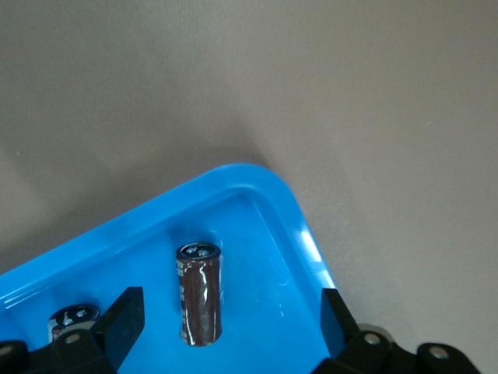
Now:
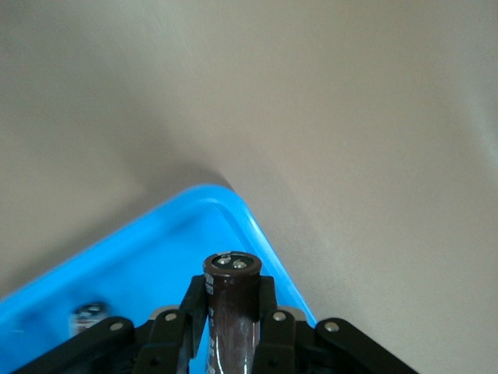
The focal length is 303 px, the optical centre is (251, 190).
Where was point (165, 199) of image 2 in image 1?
[183, 178]
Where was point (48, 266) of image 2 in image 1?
[26, 254]
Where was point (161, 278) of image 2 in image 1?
[170, 281]
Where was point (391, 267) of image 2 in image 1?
[466, 290]
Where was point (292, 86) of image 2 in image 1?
[367, 37]
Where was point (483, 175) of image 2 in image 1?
out of view
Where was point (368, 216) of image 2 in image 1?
[446, 223]
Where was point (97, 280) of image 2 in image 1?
[88, 278]
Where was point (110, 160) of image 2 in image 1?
[114, 120]
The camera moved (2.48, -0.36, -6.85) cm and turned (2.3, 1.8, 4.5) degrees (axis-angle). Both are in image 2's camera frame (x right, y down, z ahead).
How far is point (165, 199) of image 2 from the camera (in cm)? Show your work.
Match in image 1: (183, 178)
Lens distortion: small
Corrected for the turn = (183, 178) rotated by (-2.3, -1.8, -4.5) degrees = (173, 196)
Parallax in x = 173 - 165 = 8 px, too small to triangulate
Depth ≈ 26.8 cm
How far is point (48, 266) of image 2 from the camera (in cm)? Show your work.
Match in image 1: (26, 254)
Lens distortion: small
Corrected for the turn = (26, 254) rotated by (-2.3, -1.8, -4.5) degrees = (15, 287)
Parallax in x = 15 - 48 = -33 px
Pixels from centre = 15 - 251 = -236 px
Depth = (focal length · move right - pixels from centre · move ahead) / parallax = (303 · 2.48 - (-236) · (-6.85)) / (-33) = (751.44 - 1616.6) / (-33) = -865.16 / (-33) = 26.2 cm
